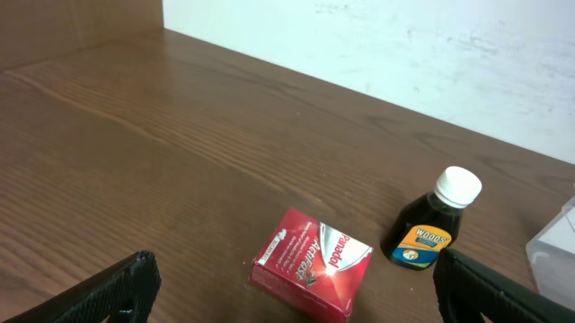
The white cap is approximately 3.1 cm in width.
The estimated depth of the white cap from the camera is 23.1 cm.
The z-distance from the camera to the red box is 24.3 cm.
